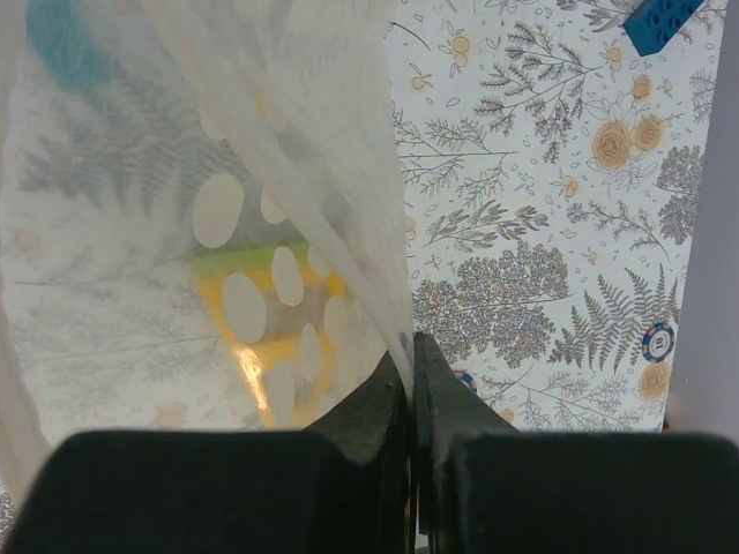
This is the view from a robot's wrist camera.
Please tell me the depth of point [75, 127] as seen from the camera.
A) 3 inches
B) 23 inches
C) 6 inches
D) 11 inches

D

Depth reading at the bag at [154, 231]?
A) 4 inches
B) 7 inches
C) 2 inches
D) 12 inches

D

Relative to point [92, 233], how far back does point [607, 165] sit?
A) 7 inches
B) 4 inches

B

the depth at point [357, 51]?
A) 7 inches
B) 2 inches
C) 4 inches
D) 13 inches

D

